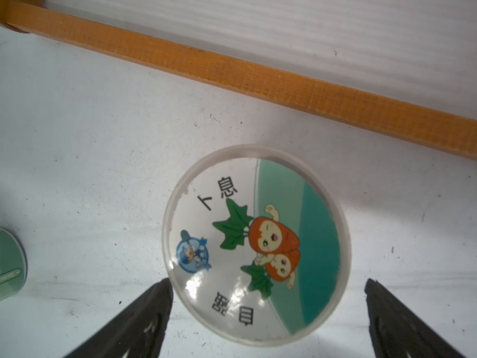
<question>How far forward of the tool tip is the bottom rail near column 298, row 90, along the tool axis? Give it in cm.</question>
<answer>To be level with the bottom rail near column 298, row 90, the gripper must still advance 9.4 cm.</answer>
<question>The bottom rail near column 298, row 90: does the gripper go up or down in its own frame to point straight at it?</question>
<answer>In the gripper frame, the vertical direction toward the bottom rail near column 298, row 90 is up.</answer>
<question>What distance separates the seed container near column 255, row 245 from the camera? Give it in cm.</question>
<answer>By my estimate, the seed container near column 255, row 245 is 8.5 cm from the camera.</answer>
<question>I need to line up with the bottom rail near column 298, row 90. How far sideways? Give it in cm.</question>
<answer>Taken left-right from the claw, the bottom rail near column 298, row 90 is located 2.1 cm right.</answer>
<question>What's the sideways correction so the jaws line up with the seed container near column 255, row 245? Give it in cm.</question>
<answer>The lateral offset of the seed container near column 255, row 245 from the gripper fingertips is 0.6 cm left.</answer>
